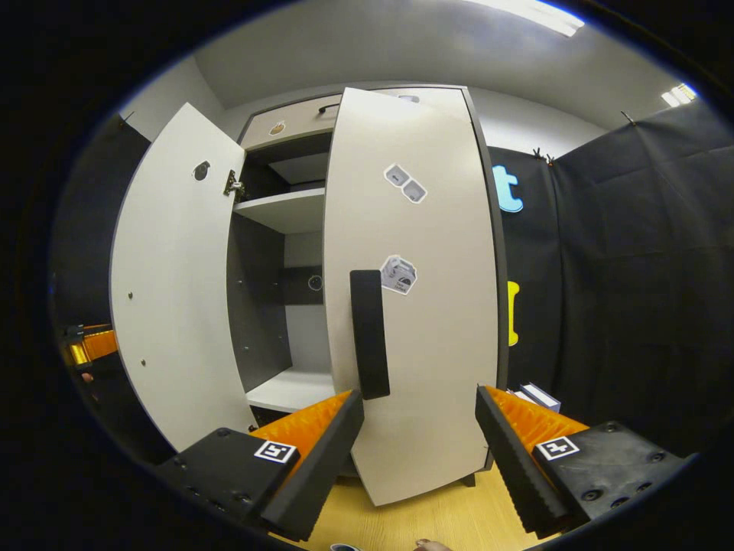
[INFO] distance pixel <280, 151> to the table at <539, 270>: Not in this picture.
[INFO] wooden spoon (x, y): No wooden spoon visible.
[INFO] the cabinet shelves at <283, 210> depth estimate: 48 centimeters.
